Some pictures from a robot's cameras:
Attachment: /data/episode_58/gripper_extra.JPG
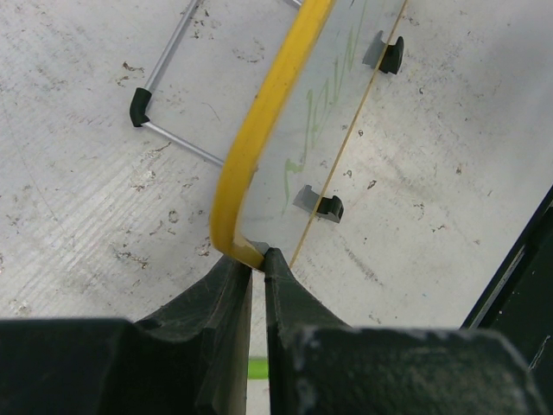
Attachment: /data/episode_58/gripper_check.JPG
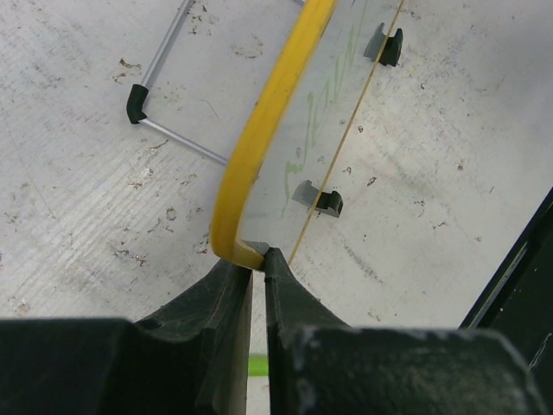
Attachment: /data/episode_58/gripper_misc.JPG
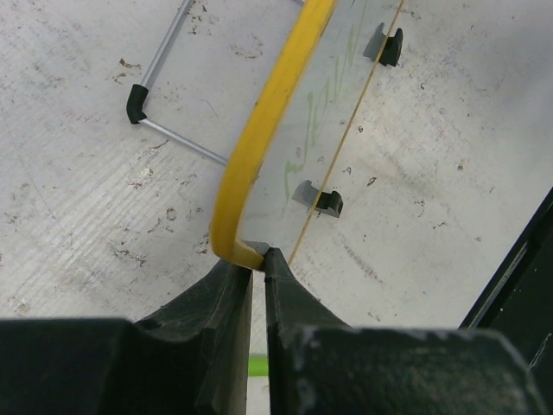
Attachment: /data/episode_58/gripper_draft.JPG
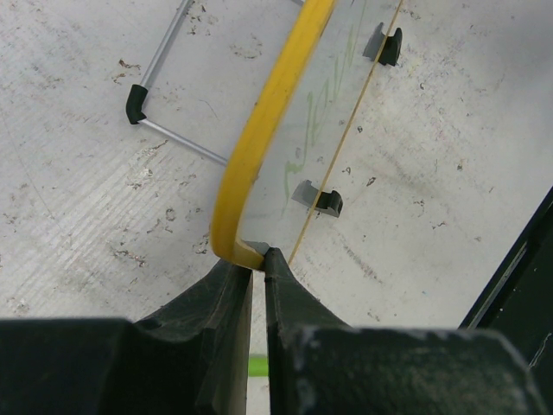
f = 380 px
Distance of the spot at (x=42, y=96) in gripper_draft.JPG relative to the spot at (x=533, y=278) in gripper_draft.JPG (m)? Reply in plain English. The 3D distance between the spot at (x=533, y=278) in gripper_draft.JPG and the spot at (x=42, y=96) in gripper_draft.JPG comes to 0.451 meters.
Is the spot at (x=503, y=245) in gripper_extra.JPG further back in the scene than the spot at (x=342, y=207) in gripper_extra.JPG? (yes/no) yes
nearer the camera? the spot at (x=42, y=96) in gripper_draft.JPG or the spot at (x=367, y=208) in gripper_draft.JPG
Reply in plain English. Between the spot at (x=42, y=96) in gripper_draft.JPG and the spot at (x=367, y=208) in gripper_draft.JPG, the one closer to the camera is the spot at (x=42, y=96) in gripper_draft.JPG.
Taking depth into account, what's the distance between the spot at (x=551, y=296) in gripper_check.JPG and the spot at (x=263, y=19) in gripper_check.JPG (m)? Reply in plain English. The Euclidean distance from the spot at (x=551, y=296) in gripper_check.JPG to the spot at (x=263, y=19) in gripper_check.JPG measures 0.379 meters.
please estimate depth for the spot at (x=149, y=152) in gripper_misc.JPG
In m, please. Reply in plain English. From the lens, the spot at (x=149, y=152) in gripper_misc.JPG is about 0.264 meters away.
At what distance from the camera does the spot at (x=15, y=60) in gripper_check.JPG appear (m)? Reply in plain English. In camera coordinates, the spot at (x=15, y=60) in gripper_check.JPG has a depth of 0.241 meters.
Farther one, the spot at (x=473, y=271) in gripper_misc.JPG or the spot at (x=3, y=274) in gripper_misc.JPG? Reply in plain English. Of the spot at (x=473, y=271) in gripper_misc.JPG and the spot at (x=3, y=274) in gripper_misc.JPG, the camera is farther from the spot at (x=473, y=271) in gripper_misc.JPG.
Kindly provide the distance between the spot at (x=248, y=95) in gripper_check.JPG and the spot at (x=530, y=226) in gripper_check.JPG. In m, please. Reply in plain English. Straight-line distance, the spot at (x=248, y=95) in gripper_check.JPG to the spot at (x=530, y=226) in gripper_check.JPG: 0.306 meters.
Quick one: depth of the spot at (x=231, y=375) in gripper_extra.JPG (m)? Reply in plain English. The scene depth at the spot at (x=231, y=375) in gripper_extra.JPG is 0.099 meters.
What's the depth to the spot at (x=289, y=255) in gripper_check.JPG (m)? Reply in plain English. The estimated depth of the spot at (x=289, y=255) in gripper_check.JPG from the camera is 0.285 meters.
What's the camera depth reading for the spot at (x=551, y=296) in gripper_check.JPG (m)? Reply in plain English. The distance from the camera to the spot at (x=551, y=296) in gripper_check.JPG is 0.374 meters.
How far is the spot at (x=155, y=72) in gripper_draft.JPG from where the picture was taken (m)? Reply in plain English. The camera is separated from the spot at (x=155, y=72) in gripper_draft.JPG by 0.267 meters.
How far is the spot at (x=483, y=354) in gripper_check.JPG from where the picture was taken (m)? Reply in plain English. Relative to the camera, the spot at (x=483, y=354) in gripper_check.JPG sits at a depth of 0.033 meters.
